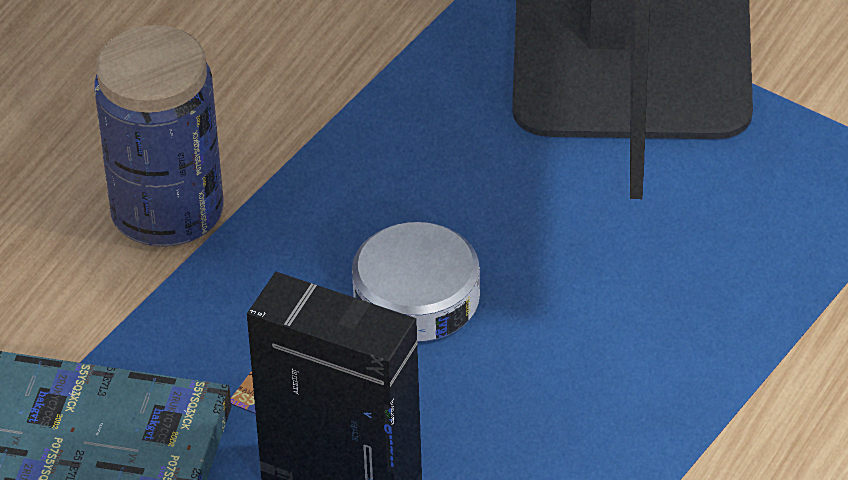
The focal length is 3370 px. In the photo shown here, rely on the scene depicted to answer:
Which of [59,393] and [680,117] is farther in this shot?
[680,117]

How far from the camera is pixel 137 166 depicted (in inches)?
88.60

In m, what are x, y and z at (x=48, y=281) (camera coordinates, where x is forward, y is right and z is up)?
(2.292, -0.255, -0.028)

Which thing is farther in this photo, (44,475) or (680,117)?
(680,117)

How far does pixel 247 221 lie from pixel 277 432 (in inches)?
9.83

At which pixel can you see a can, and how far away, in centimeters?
[420,276], 223.8 centimeters

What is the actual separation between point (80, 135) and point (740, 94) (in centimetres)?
46.9

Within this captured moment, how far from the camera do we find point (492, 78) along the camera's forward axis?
7.937ft

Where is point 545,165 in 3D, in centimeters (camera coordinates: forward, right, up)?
(235.7, 8.5, 5.2)

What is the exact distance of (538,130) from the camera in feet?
7.780

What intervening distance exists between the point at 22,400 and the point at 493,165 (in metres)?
0.387

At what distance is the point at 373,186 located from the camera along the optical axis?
2346 millimetres

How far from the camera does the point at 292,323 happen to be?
6.689 ft

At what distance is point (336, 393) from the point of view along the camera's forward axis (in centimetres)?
206.1

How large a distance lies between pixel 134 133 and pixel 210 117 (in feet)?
0.183

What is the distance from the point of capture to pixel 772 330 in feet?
7.364

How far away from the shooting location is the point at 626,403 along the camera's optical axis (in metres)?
2.203

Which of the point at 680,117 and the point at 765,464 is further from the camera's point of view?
the point at 680,117
